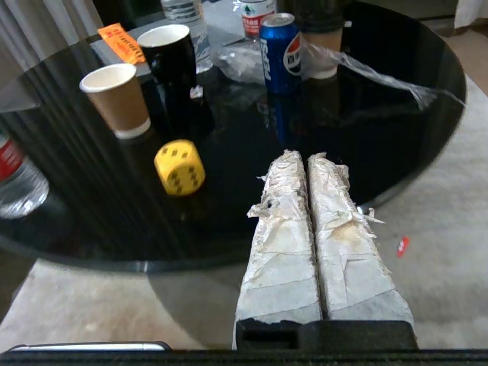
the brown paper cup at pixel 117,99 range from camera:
18.8 inches
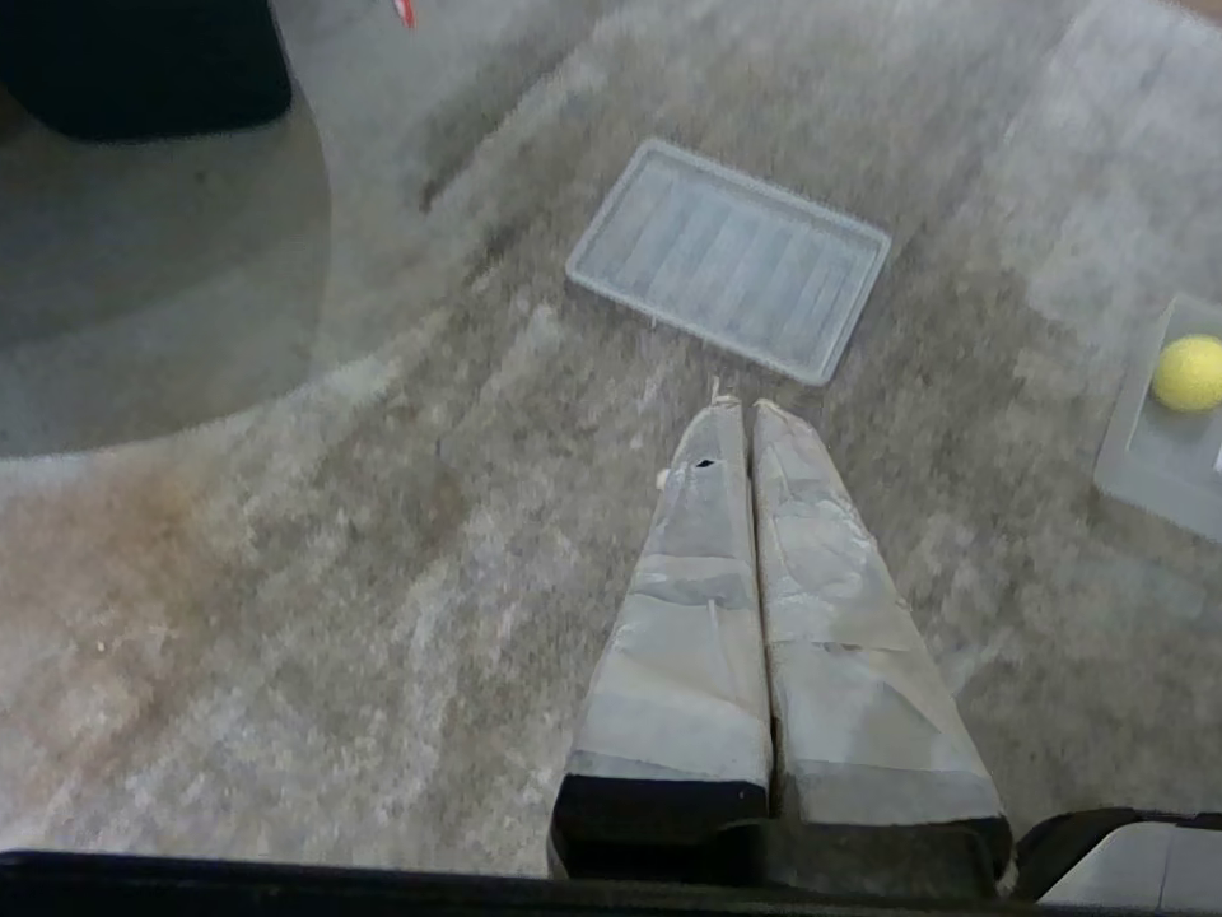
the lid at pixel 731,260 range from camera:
31.3 inches
